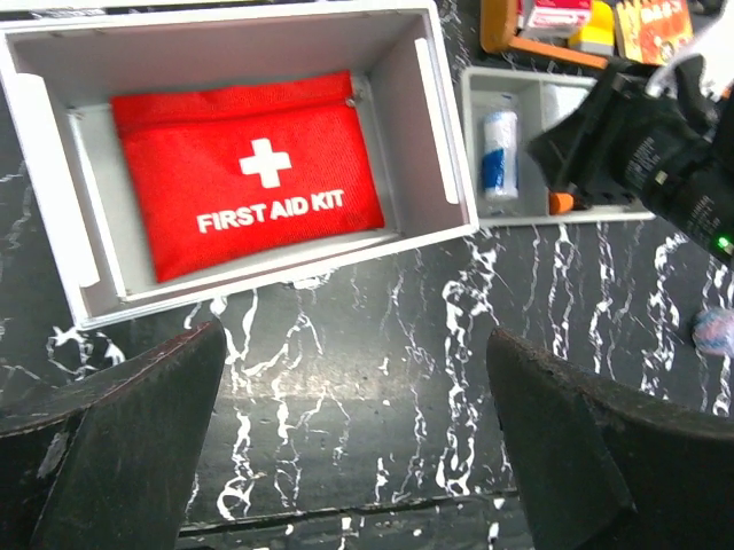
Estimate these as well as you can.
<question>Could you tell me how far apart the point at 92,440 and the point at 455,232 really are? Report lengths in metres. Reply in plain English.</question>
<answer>The point at 92,440 and the point at 455,232 sit about 0.260 m from each other.</answer>
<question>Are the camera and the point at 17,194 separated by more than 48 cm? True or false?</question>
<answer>false</answer>
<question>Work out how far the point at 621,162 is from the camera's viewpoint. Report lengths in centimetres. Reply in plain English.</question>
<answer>The point at 621,162 lies at roughly 30.0 cm from the camera.</answer>
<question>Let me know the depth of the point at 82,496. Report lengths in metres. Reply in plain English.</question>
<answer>The camera is separated from the point at 82,496 by 0.074 m.</answer>
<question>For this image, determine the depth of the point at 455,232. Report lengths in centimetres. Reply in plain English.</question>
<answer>The z-distance from the camera to the point at 455,232 is 30.4 cm.</answer>
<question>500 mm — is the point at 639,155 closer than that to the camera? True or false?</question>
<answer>true</answer>
